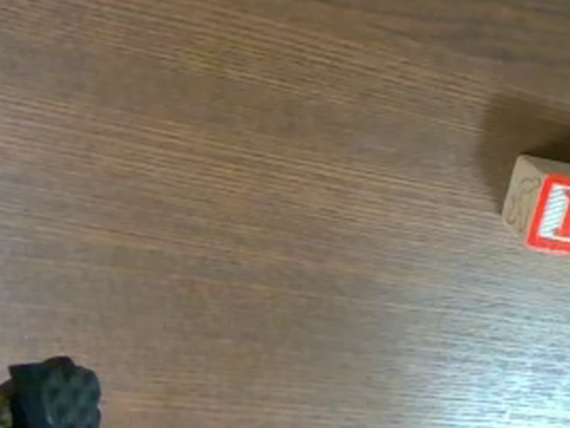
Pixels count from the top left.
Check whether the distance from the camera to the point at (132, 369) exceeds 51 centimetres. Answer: No.
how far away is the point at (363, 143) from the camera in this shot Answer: Its depth is about 27.0 centimetres.
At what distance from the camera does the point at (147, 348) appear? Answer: Approximately 29.5 centimetres.
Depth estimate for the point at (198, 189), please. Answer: The camera is 27.5 centimetres from the point at (198, 189).
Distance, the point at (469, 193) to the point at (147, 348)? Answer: 14.2 centimetres
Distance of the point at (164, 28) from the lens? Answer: Somewhere near 25.6 centimetres.
